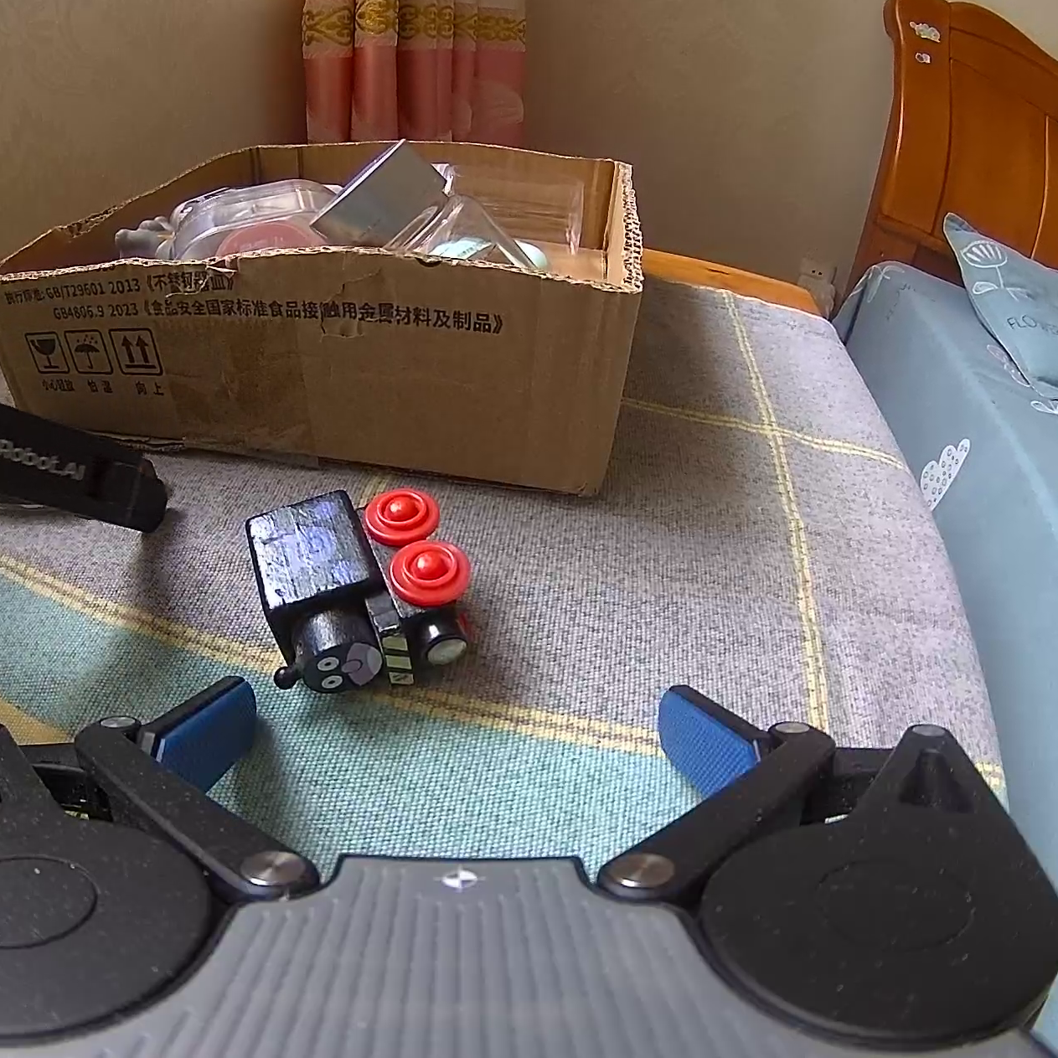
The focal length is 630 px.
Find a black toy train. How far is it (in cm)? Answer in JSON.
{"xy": [356, 590], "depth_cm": 14.3}
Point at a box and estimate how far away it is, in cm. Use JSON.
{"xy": [375, 356], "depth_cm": 17.6}
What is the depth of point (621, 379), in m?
0.170
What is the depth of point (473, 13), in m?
0.650
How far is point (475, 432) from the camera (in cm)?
19.0
